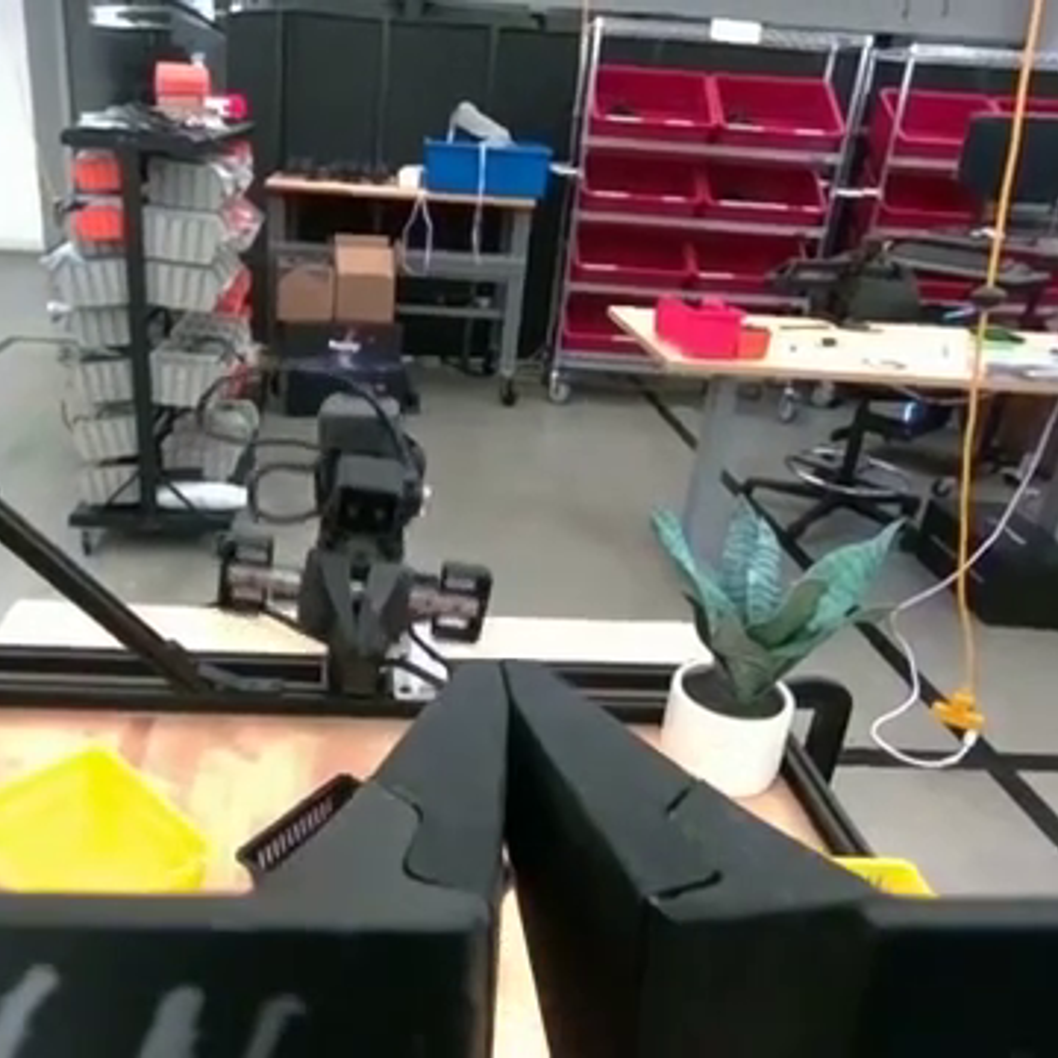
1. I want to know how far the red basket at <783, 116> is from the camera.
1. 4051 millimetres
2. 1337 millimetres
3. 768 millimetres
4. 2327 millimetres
1
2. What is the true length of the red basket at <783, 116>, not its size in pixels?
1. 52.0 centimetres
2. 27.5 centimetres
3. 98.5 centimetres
1
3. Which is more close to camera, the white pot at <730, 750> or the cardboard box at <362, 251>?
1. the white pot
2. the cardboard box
1
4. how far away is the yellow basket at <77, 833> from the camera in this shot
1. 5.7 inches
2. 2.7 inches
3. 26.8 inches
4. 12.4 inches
3
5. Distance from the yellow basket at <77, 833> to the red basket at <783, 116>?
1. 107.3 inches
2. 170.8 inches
2
